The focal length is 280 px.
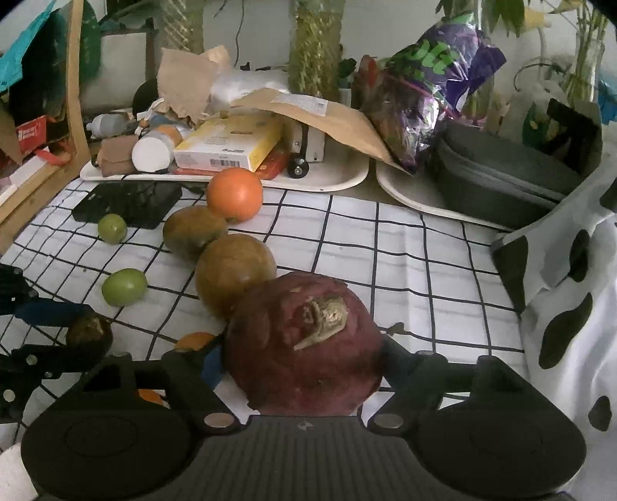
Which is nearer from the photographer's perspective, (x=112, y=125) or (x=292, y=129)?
(x=292, y=129)

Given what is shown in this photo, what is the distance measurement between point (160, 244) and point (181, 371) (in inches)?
7.73

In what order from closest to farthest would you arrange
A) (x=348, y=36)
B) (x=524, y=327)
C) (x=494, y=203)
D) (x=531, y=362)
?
(x=531, y=362)
(x=524, y=327)
(x=494, y=203)
(x=348, y=36)

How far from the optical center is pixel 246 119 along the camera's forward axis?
13.22 inches

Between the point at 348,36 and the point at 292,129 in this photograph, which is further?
the point at 348,36

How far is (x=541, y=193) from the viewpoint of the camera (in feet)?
0.63

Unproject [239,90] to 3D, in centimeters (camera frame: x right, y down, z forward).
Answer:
(-9.0, -24.9, 34.1)

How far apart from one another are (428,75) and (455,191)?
131 mm

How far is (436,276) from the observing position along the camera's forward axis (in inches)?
8.48

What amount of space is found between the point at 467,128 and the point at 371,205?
15.4cm

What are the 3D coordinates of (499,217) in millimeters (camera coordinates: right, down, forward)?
(185, -49, 227)

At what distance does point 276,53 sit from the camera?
0.71 meters

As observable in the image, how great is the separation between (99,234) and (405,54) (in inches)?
15.35

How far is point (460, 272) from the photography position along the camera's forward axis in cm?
21.8

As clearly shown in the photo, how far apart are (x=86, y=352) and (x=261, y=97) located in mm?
288

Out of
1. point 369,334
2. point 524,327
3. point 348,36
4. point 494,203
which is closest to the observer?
point 369,334

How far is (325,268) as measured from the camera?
8.68 inches

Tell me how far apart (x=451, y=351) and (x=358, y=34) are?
0.86 m

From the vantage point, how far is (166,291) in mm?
204

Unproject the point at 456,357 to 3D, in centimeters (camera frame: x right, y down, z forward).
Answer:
(10.1, 5.9, 16.6)

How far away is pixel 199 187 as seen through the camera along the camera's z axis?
0.972ft

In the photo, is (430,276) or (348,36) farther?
(348,36)

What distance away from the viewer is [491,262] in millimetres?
228
